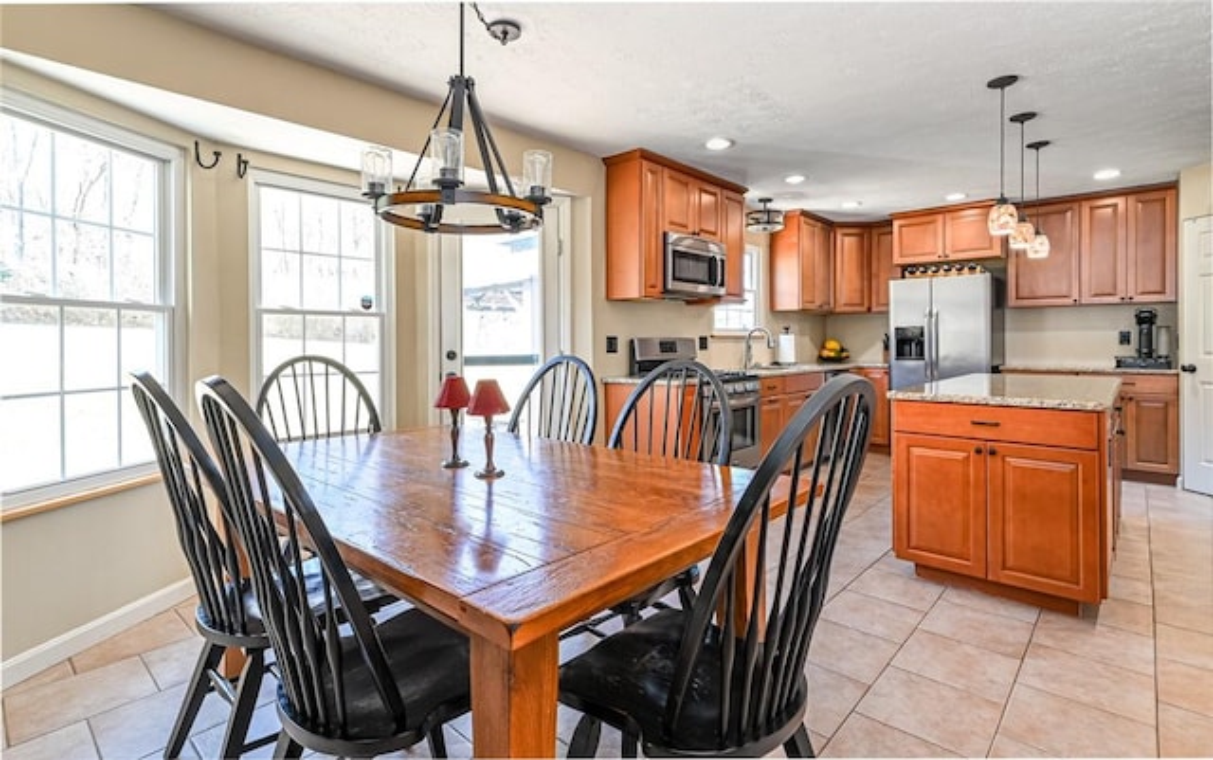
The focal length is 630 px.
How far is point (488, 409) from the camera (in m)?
1.688
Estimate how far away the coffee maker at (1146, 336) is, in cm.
485.5
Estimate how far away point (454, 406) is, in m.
1.746
